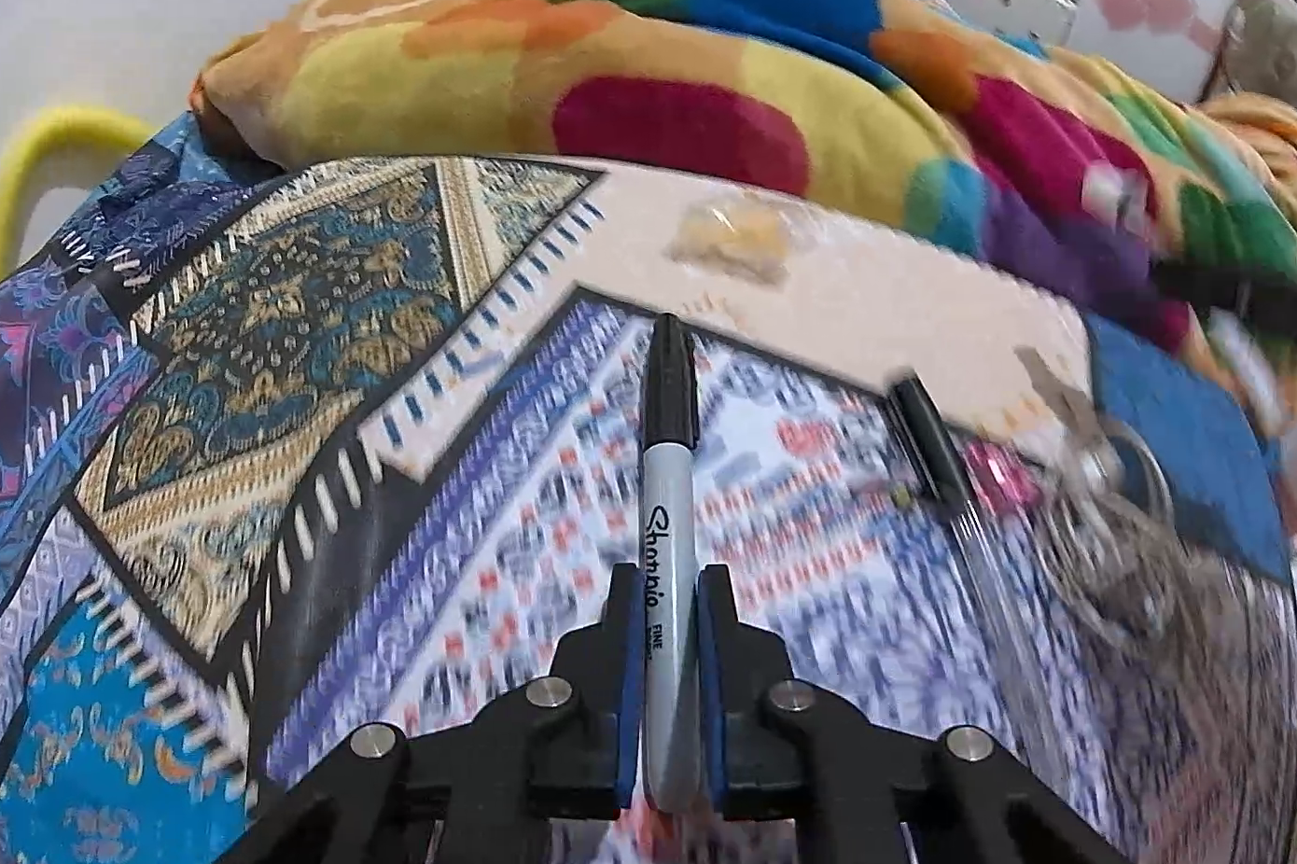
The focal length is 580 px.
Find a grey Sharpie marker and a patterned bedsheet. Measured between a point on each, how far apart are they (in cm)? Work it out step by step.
Grey Sharpie marker: pixel (669, 483), depth: about 13.2 cm
Patterned bedsheet: pixel (300, 418), depth: about 14.8 cm
Gap in the image plane: about 11.4 cm
Depth gap = 14.8 - 13.2 = 1.6 cm
Total distance = sqrt(gap in the image plane^2 + depth gap^2) = sqrt(11.4^2 + 1.6^2) = 11.5 cm
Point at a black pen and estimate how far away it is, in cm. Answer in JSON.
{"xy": [930, 446], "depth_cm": 14.7}
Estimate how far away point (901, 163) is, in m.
0.253
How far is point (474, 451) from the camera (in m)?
0.145
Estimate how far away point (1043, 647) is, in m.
0.121
